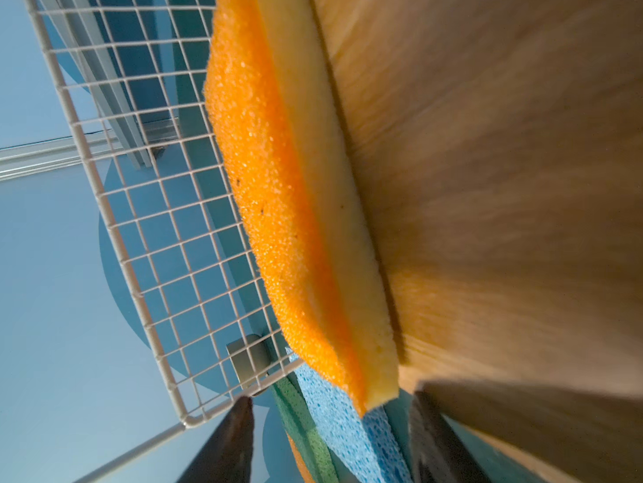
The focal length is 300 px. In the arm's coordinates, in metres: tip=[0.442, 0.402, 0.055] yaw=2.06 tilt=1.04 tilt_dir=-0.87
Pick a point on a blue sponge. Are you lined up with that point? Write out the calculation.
Blue sponge: at (360, 439)
Going straight down, the gripper lands at: (392, 375)
Offset right in the image ≈ -0.006 m
Offset up in the image ≈ -0.057 m
Image right, in the arm's axes = (cos(yaw), sin(yaw)) = (cos(2.06), sin(2.06)) = (-0.470, 0.883)
Image up, in the arm's axes = (-sin(yaw), cos(yaw)) = (-0.883, -0.470)
Move = offset right × image right + offset up × image up = -0.006 × (-0.470, 0.883) + (-0.057) × (-0.883, -0.470) = (0.053, 0.021) m
Target = tip + move = (0.442, 0.402) + (0.053, 0.021) = (0.495, 0.423) m
Distance to move = √(0.053² + 0.021²) = 0.057 m
Lined up (within 0.02 m)? 0.057 ≥ 0.02, so no
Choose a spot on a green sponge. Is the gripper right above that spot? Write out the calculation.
Green sponge: at (292, 408)
Going straight down, the gripper lands at: (392, 375)
Offset right in the image ≈ -0.113 m
Offset up in the image ≈ -0.219 m
Image right, in the arm's axes = (cos(yaw), sin(yaw)) = (cos(2.06), sin(2.06)) = (-0.470, 0.883)
Image up, in the arm's axes = (-sin(yaw), cos(yaw)) = (-0.883, -0.470)
Move = offset right × image right + offset up × image up = -0.113 × (-0.470, 0.883) + (-0.219) × (-0.883, -0.470) = (0.246, 0.003) m
Target = tip + move = (0.442, 0.402) + (0.246, 0.003) = (0.688, 0.405) m
Distance to move = √(0.246² + 0.003²) = 0.246 m
Lined up (within 0.02 m)? 0.246 ≥ 0.02, so no
